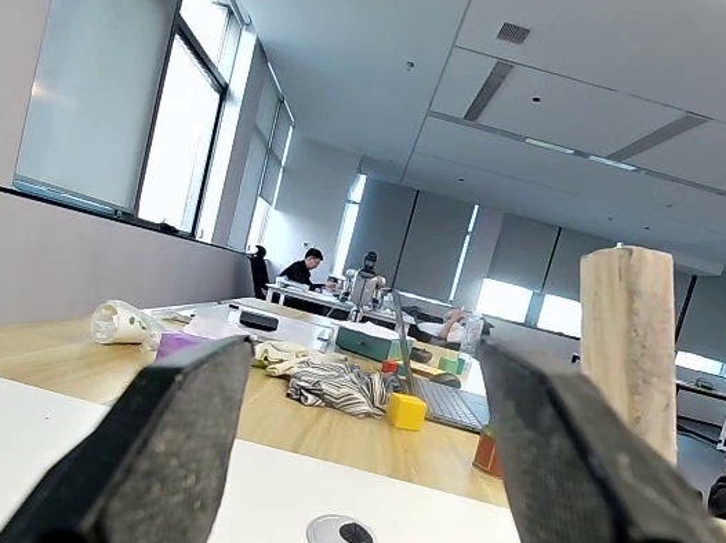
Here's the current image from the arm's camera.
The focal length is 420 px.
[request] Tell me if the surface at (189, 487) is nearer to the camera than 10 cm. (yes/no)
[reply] yes
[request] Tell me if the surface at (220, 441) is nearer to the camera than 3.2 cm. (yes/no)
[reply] no
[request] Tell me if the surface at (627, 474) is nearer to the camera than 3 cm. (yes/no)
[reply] no
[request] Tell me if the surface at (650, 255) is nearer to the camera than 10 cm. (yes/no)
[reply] no
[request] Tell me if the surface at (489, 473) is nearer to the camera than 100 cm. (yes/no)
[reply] yes
